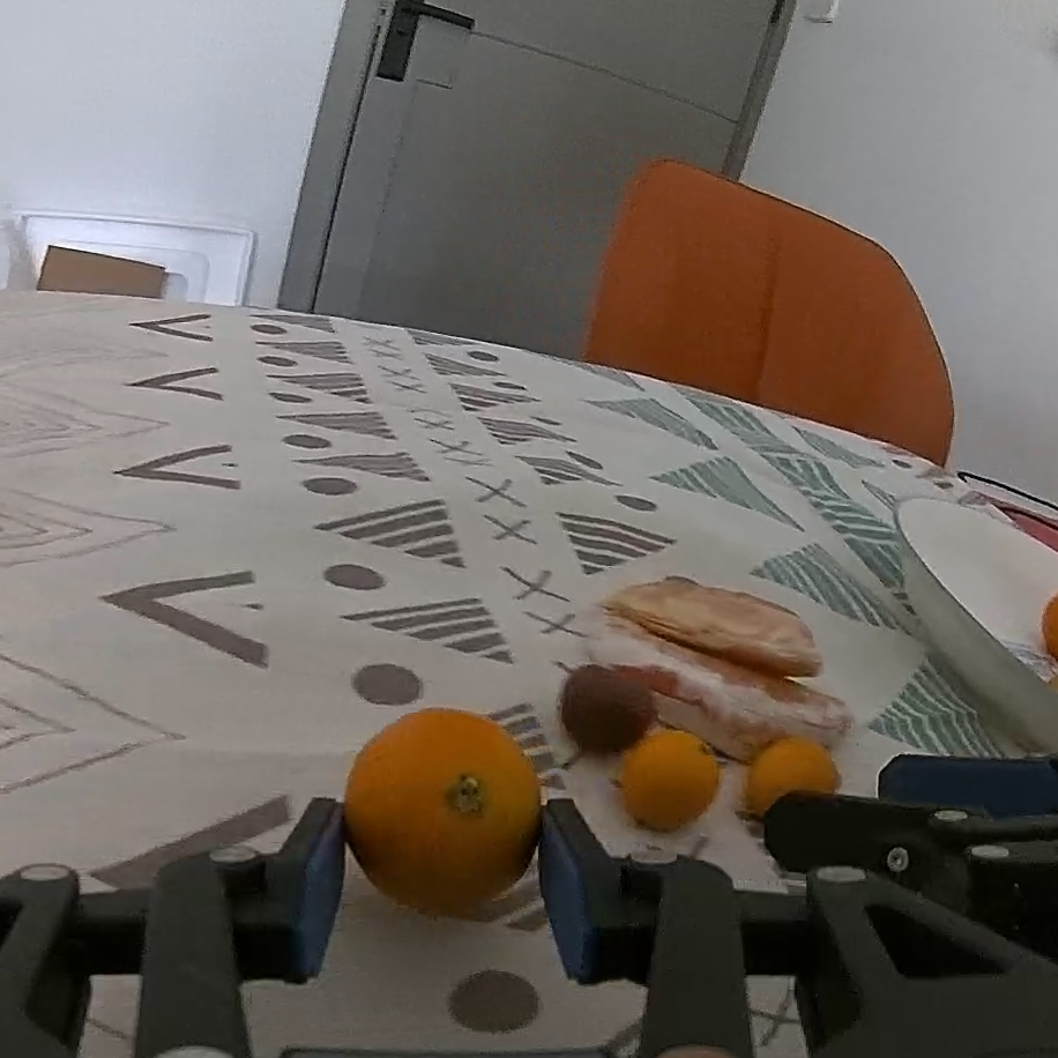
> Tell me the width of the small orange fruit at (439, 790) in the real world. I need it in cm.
3.4
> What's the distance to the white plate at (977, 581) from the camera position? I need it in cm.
37.8
